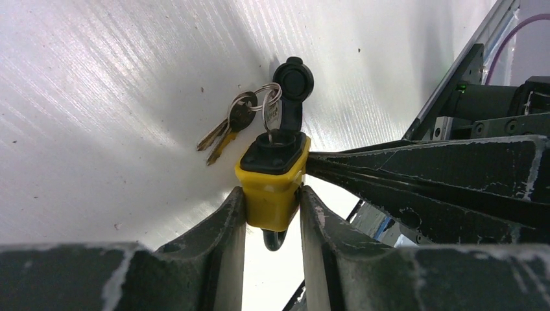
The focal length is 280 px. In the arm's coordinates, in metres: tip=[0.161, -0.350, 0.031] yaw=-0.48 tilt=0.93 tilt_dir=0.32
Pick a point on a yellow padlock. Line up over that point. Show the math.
Yellow padlock: at (271, 178)
Where the gripper would land: (275, 191)
Offset right in the picture ≈ -0.016 m
Offset up in the picture ≈ 0.015 m
Picture right, in the arm's axes = (cos(yaw), sin(yaw)) = (cos(-0.48), sin(-0.48)) = (0.887, -0.462)
Picture up, in the arm's axes = (-sin(yaw), cos(yaw)) = (0.462, 0.887)
Move = offset right × picture right + offset up × picture up = -0.016 × (0.887, -0.462) + 0.015 × (0.462, 0.887) = (-0.007, 0.021) m
Target = tip + move = (0.161, -0.350) + (-0.007, 0.021) = (0.154, -0.329) m
Distance to move = √((-0.007)² + 0.021²) = 0.022 m
Lined up before the move (within 0.02 m)? 0.022 ≥ 0.02, so no
